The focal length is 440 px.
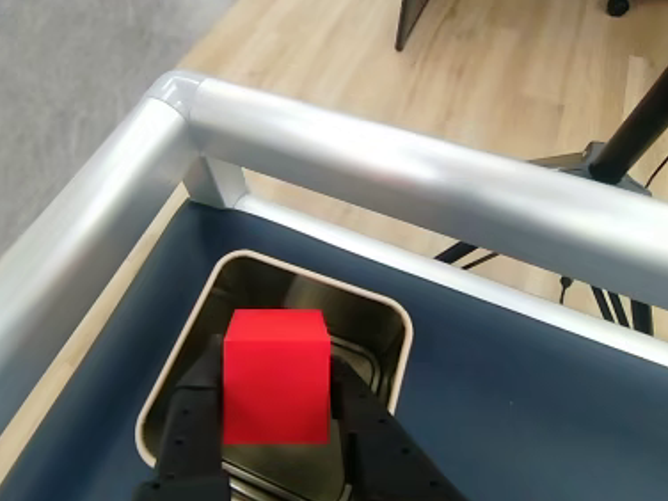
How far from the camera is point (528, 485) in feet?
0.706

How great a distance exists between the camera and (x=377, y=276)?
0.797 feet

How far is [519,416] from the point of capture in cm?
22.4

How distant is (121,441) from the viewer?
21.2cm

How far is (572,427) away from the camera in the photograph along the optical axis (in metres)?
0.223

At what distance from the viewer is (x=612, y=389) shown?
0.230 metres

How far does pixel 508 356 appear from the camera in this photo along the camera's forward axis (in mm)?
233
